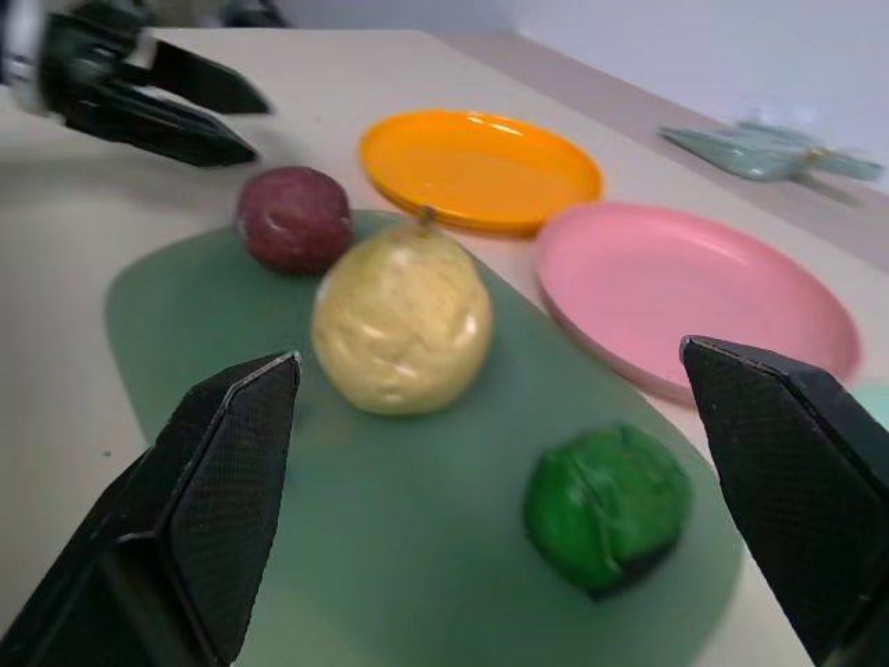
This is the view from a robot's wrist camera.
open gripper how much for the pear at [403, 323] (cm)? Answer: Close to 7.1 centimetres.
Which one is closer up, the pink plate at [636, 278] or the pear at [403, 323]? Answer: The pear is closer to the camera.
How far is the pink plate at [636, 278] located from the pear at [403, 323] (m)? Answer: My estimate is 0.217 metres.
